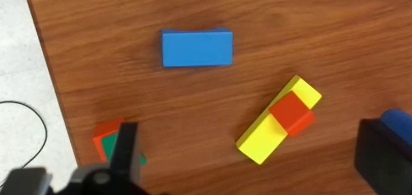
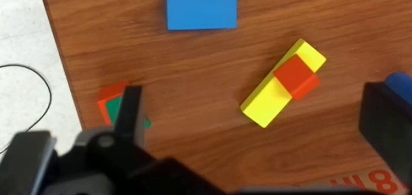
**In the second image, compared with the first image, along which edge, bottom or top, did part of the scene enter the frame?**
bottom

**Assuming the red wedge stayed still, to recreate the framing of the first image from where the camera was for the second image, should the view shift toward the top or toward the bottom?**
toward the top

